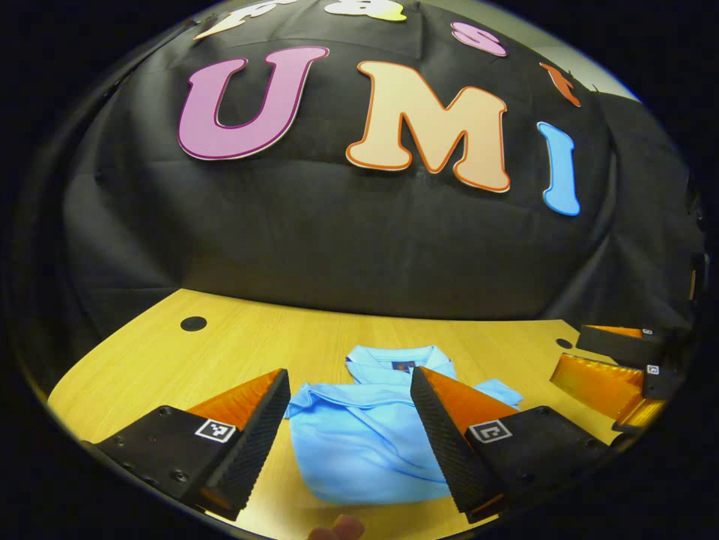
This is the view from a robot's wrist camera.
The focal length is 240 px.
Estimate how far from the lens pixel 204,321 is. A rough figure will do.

37cm

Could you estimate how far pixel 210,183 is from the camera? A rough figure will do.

37cm

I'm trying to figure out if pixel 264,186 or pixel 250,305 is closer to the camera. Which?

pixel 264,186

